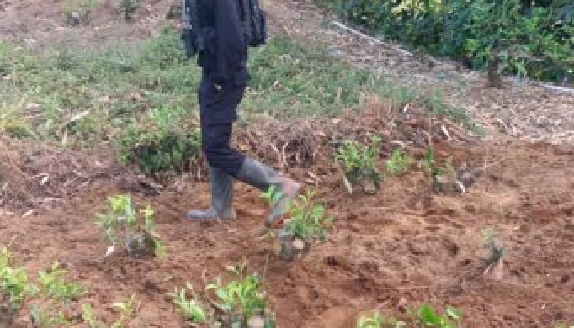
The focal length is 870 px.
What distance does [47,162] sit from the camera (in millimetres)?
5796

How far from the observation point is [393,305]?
13.9ft

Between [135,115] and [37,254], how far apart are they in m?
1.84

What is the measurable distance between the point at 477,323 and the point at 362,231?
117 cm

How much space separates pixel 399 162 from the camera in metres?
5.60

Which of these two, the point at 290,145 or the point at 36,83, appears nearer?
the point at 290,145

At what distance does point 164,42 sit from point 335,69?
1.65 m

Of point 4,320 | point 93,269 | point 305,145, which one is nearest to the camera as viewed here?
point 4,320

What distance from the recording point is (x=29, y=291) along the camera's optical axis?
3959 mm

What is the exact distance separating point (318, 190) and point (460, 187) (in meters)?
0.91

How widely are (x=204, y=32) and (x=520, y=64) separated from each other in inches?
136

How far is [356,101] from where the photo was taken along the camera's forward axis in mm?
6690

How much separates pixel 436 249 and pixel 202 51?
169cm

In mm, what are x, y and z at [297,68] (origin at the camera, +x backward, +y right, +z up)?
(-7573, 92, 837)

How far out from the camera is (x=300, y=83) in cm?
709

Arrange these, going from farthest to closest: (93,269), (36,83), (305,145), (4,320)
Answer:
(36,83)
(305,145)
(93,269)
(4,320)

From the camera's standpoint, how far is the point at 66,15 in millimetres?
9278

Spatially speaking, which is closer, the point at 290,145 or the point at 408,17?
the point at 290,145

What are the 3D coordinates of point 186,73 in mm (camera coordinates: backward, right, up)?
(-7246, -824, 750)

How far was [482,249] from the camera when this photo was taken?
4.63 metres

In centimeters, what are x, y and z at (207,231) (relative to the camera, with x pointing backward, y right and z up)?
(-514, -46, -39)

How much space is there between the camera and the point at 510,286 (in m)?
4.30

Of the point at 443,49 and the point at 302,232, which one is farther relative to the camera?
the point at 443,49
